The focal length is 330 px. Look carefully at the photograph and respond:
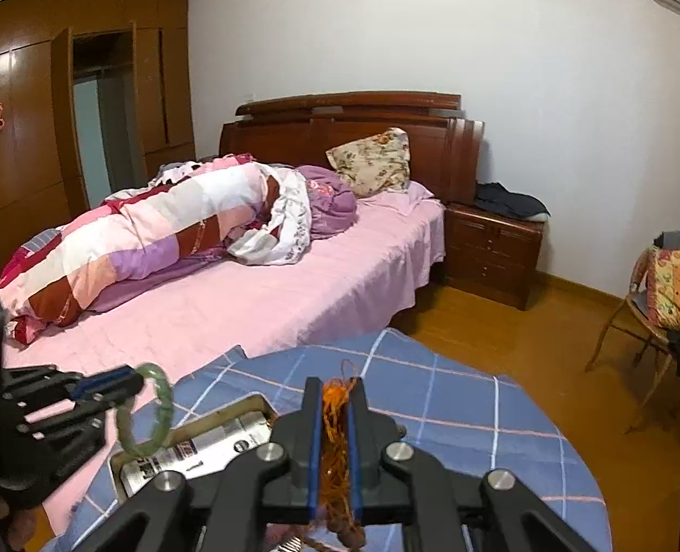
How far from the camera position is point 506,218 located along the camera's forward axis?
1559 millimetres

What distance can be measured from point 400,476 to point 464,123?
1.896m

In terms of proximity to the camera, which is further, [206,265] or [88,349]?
[206,265]

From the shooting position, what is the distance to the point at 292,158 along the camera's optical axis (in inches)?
86.17

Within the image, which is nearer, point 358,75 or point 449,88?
point 449,88

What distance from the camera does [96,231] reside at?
0.840 meters

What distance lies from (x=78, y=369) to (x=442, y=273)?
5.658 feet

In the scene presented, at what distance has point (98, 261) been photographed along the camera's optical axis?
2.617 ft

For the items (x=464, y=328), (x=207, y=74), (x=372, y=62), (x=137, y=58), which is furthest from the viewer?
(x=207, y=74)

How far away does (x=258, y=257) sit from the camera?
3.526 ft

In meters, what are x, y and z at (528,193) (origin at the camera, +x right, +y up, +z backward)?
(1.120, 0.513, -1.711)

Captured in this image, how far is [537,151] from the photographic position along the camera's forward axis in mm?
1581

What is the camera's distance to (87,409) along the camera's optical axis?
0.492 ft

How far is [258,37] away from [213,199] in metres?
2.091

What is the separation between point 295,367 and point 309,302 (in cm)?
45.1

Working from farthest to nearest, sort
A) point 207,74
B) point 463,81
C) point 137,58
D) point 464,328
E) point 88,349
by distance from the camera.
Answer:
point 207,74 → point 137,58 → point 463,81 → point 464,328 → point 88,349

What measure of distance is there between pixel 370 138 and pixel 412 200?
1.519ft

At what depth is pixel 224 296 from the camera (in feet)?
2.967

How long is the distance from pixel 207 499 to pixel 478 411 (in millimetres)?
383

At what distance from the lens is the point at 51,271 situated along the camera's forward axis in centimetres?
72.3

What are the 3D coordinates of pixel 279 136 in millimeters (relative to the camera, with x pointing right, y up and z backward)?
(-425, 1012, -2217)

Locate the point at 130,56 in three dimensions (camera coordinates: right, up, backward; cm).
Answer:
(-179.8, 200.1, -200.7)
